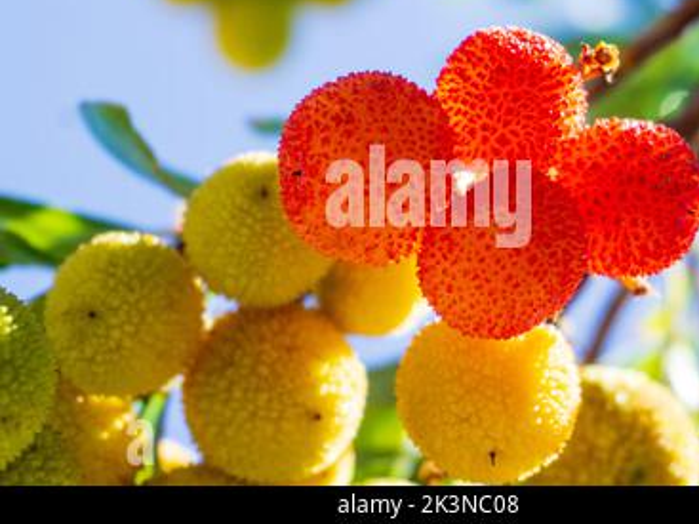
closer one? the green leaf at column 132, row 145 / the yellow arbutus fruit at column 275, row 395 Answer: yellow arbutus fruit
Would the spot at pixel column 92, row 401 be more than 10 cm from the camera in this shot? Yes or no? Answer: Yes
Am I right that the spot at pixel column 122, row 136 is closer to the camera than the spot at pixel column 539, row 229, or not? Yes or no? Answer: No
Find the depth of the spot at pixel column 56, row 242. Use centimetres. Leave out the unit. Answer: 26.7
How far are the green leaf at column 132, row 145 and the spot at pixel column 539, row 229 from each other (centimetres)? Leave out the unit. Answer: 8.9
